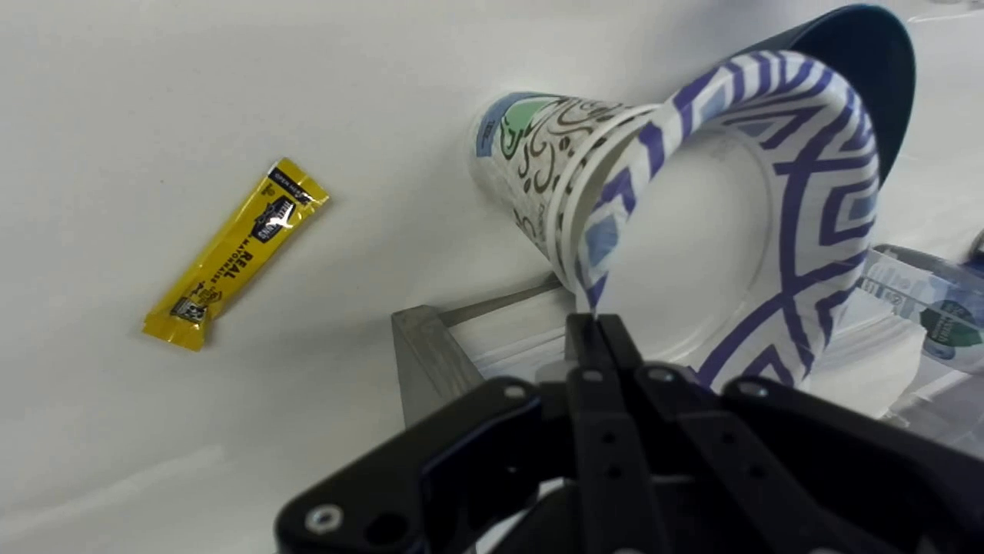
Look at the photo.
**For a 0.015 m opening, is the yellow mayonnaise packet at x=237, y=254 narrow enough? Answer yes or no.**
no

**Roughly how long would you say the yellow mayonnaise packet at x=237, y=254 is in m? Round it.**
0.11

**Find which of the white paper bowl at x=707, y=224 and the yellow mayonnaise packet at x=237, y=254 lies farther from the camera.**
yellow mayonnaise packet

